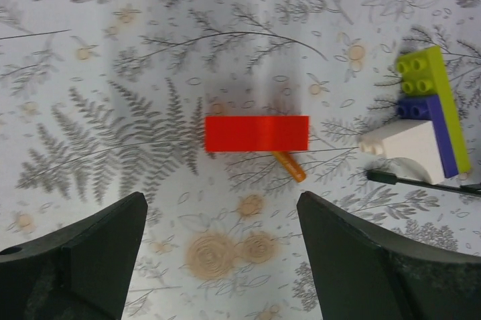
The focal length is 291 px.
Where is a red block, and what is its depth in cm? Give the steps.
Location: (256, 132)
Opposite edges: (205, 133), (308, 133)
Span in pixels = 308 - 205 = 103 px
Physical span ~ 7.4 cm
Depth = focal length * physical span / span in pixels = 291 * 7.4 / 103 = 20.9 cm
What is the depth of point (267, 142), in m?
0.21
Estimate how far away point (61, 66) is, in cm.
21.1
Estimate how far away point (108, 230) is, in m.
0.10
